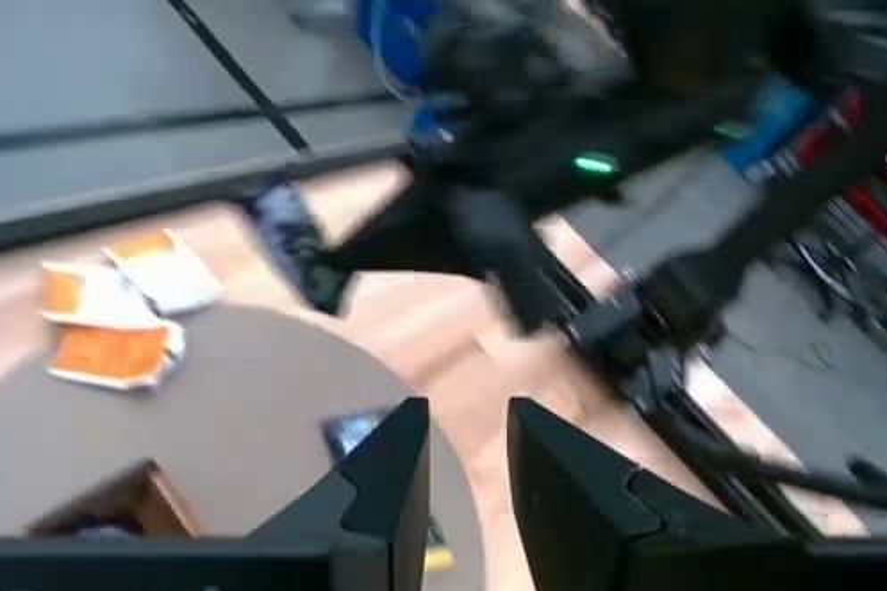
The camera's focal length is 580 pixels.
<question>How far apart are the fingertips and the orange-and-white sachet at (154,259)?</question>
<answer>About 17.6 inches</answer>
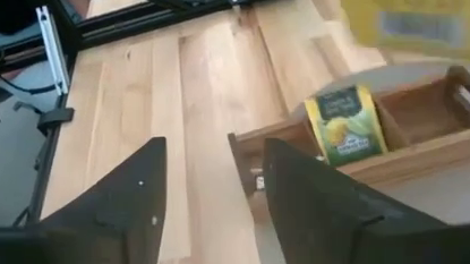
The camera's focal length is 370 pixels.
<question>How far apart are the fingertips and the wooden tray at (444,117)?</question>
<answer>About 15.1 inches</answer>
